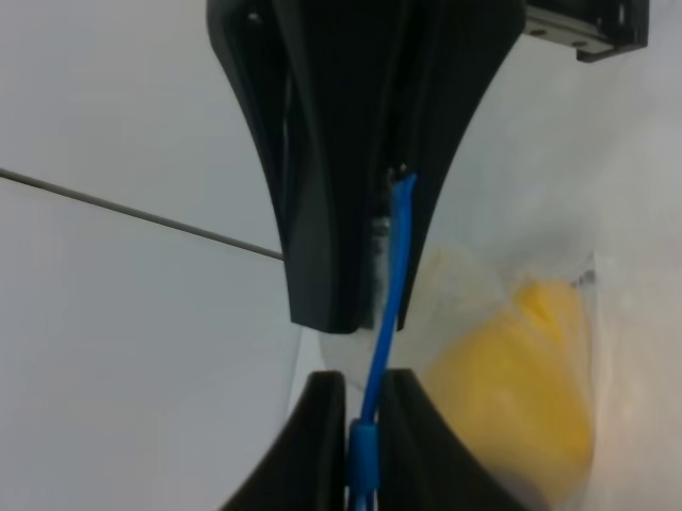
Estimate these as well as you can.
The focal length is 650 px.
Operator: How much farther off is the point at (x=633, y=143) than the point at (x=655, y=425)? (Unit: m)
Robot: 0.054
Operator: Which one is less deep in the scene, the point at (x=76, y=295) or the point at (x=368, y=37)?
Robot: point at (x=368, y=37)
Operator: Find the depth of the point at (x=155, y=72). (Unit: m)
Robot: 0.530
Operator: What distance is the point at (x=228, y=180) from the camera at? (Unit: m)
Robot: 0.563
